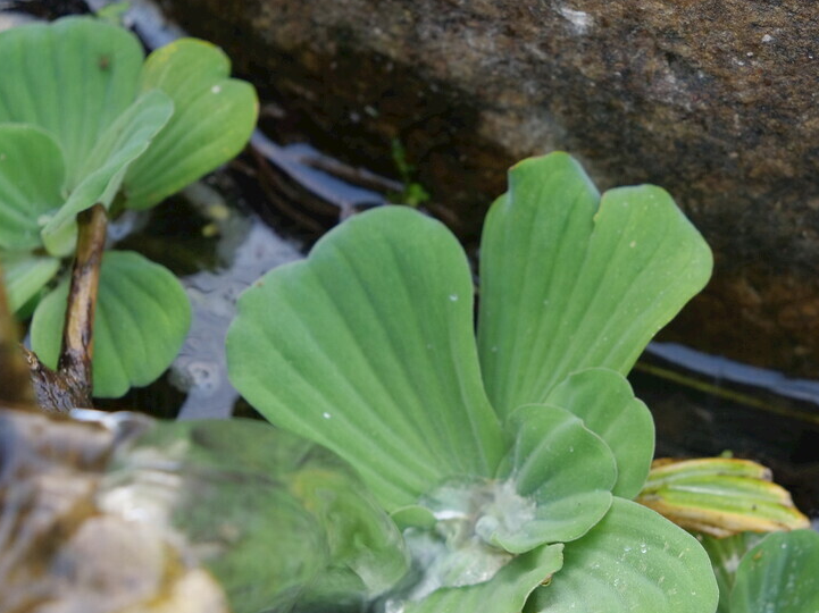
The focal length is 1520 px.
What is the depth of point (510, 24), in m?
0.394
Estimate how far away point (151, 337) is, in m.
0.390
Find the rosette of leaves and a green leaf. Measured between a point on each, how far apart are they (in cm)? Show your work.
Rosette of leaves: at (493, 427), depth ≈ 37.6 cm
Green leaf: at (373, 353), depth ≈ 37.6 cm
Offset across the image ≈ 3.5 cm
Depth offset = 37.6 - 37.6 = 0.0 cm
Total distance = sqrt(offset across the image^2 + depth offset^2) = sqrt(3.5^2 + 0.0^2) = 3.5 cm
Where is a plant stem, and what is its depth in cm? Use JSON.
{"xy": [84, 299], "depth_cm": 38.9}
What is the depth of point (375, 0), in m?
0.412
